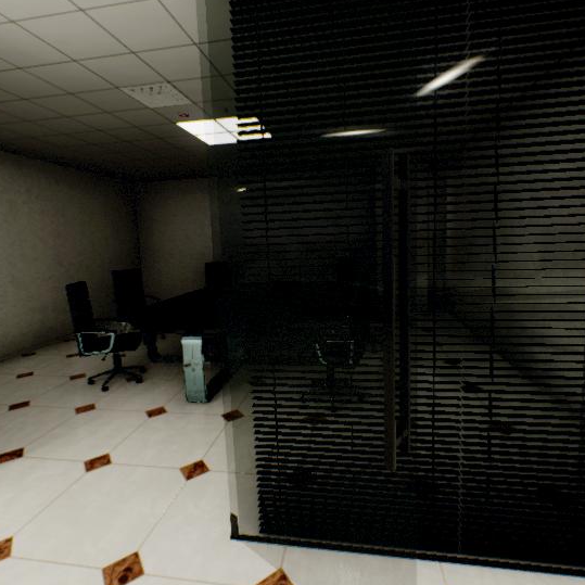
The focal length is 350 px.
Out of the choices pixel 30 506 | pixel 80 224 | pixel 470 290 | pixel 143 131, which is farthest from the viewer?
pixel 80 224

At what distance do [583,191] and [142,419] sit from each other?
4156mm

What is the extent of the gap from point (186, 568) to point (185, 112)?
3978 millimetres

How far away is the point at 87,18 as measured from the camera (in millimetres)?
2192

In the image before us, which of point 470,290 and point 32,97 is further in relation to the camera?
point 470,290

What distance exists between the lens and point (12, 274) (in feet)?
17.2

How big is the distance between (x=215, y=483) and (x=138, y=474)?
567mm

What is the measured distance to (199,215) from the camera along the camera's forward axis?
25.7 feet

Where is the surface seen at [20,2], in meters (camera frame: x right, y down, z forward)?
(-1.60, -1.72, 2.03)

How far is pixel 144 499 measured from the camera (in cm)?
221

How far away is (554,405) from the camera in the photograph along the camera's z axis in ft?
10.1

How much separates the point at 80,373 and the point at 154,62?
12.0ft

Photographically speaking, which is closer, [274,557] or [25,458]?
[274,557]

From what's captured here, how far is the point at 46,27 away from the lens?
227 cm

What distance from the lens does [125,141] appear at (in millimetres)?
4821

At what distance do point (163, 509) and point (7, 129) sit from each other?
469cm

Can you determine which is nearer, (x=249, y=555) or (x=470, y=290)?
(x=249, y=555)

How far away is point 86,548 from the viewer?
1.88 m

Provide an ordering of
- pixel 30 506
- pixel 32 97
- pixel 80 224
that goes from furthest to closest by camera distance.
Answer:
pixel 80 224 → pixel 32 97 → pixel 30 506

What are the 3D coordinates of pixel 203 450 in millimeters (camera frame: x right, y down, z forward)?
(-664, 1186, 2681)

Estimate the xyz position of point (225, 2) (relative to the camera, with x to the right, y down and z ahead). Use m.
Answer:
(-0.41, -1.77, 2.07)

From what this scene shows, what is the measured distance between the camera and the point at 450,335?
1.56m

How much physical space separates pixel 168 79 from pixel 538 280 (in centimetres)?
396
